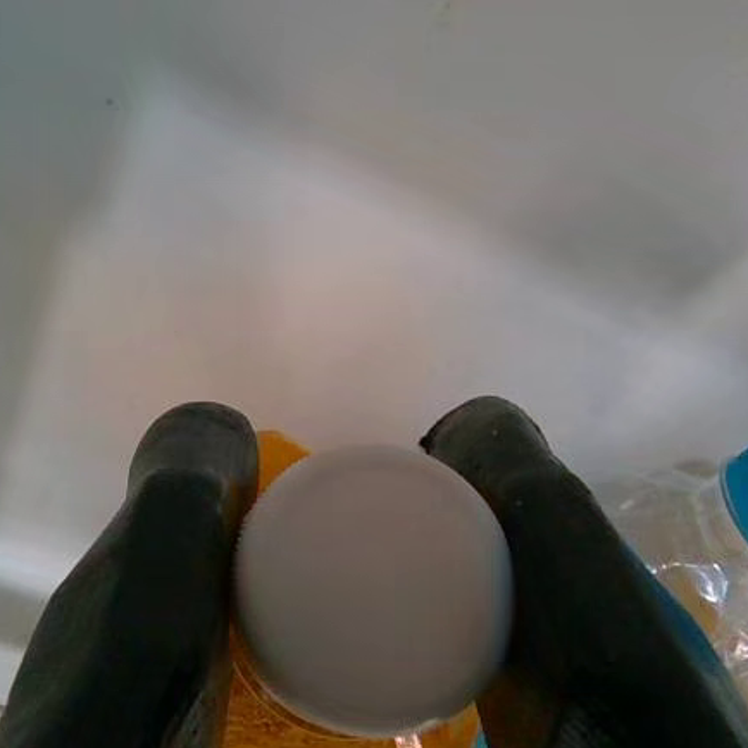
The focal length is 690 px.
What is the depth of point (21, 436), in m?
0.151
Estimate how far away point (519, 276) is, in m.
0.137
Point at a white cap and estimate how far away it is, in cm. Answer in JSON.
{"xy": [374, 564], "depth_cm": 6.9}
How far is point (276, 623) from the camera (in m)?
0.068
